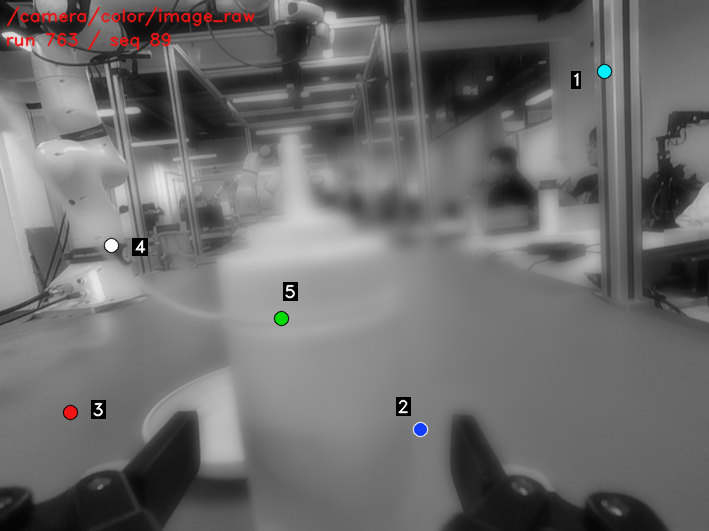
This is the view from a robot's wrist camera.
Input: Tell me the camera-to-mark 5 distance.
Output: Looks like 5.0 inches.
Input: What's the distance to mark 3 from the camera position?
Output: Depth: 17.1 inches.
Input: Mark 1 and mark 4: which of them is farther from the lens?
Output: The more distant is mark 4.
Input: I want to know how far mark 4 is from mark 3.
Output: 27.6 inches or so.
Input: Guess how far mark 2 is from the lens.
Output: I'd say 13.1 inches.
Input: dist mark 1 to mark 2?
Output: Roughly 21.3 inches in a straight line.
